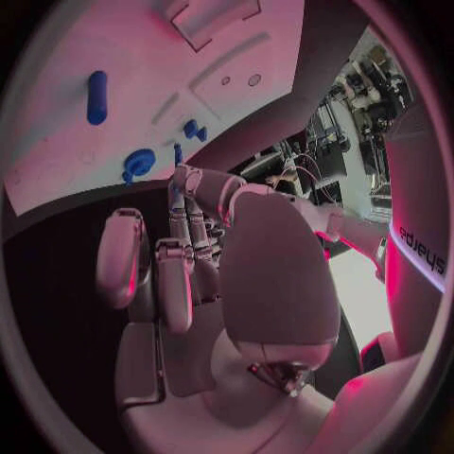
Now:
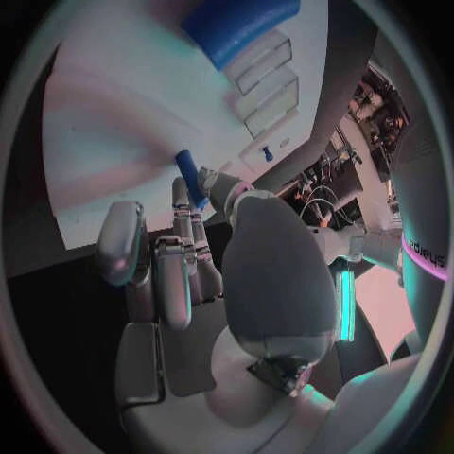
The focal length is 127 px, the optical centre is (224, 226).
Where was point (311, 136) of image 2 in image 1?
[294, 90]
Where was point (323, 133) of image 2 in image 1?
[309, 93]
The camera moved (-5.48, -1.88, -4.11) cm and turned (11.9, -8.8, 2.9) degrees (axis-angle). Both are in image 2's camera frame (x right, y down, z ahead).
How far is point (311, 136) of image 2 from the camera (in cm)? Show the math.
Match in image 1: (294, 90)
Lens distortion: too large to triangulate
Depth by eye ≈ 26.5 cm
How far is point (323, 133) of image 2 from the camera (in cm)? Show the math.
Match in image 1: (309, 93)
Lens distortion: too large to triangulate
Depth by eye ≈ 27.7 cm
